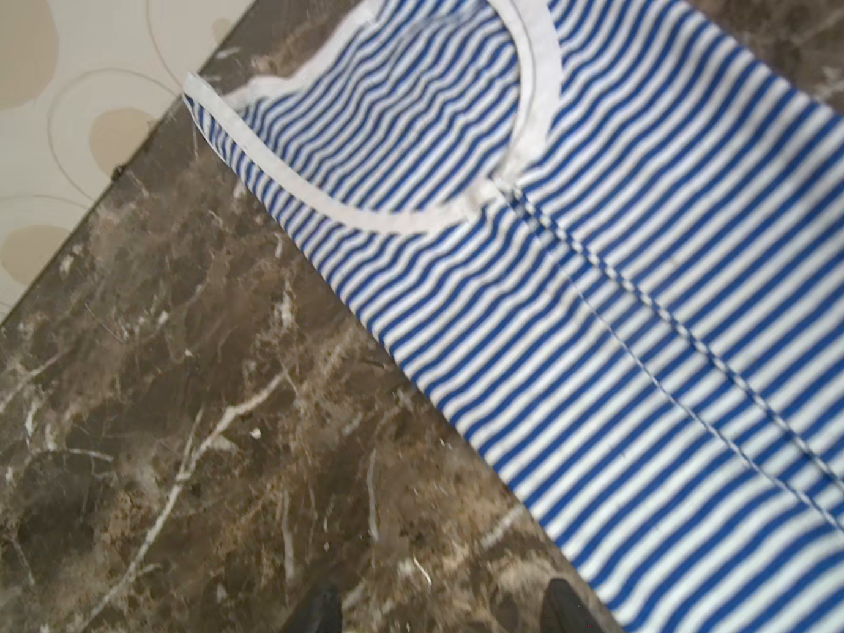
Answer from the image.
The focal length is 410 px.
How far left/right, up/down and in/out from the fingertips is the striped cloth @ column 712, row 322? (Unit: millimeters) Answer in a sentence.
Reaching the striped cloth @ column 712, row 322 means the fingers travel 117 millimeters to the right, 24 millimeters up and 103 millimeters forward.
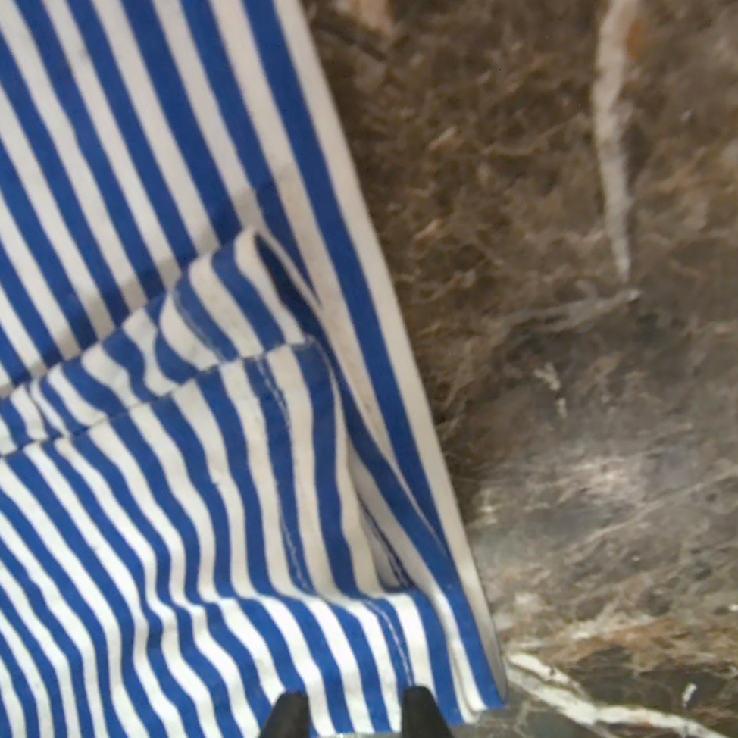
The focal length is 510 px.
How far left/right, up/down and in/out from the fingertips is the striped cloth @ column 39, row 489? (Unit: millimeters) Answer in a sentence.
Reaching the striped cloth @ column 39, row 489 means the fingers travel 72 millimeters to the left, 25 millimeters up and 34 millimeters forward.
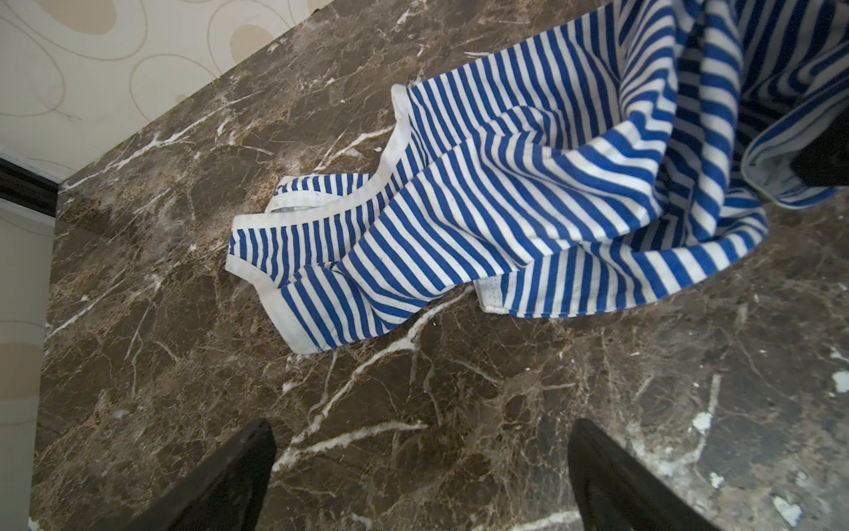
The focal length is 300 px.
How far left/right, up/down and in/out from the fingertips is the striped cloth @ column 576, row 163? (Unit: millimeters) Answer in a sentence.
Reaching the striped cloth @ column 576, row 163 means the fingers travel 72 millimeters to the right, 65 millimeters up and 80 millimeters forward.
